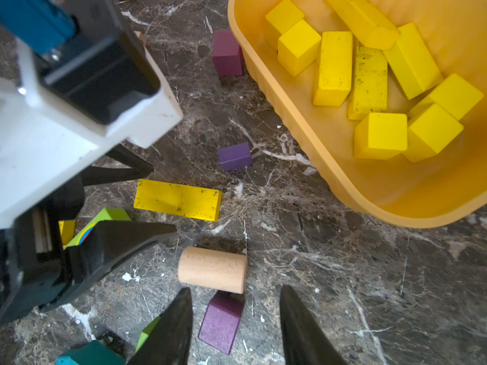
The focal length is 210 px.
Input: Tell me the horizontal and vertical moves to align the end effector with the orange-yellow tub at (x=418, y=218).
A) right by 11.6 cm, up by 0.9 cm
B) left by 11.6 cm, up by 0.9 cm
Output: A
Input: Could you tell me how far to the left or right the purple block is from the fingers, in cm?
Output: left by 1.2 cm
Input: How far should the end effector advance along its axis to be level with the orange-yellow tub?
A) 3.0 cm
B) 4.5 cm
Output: B
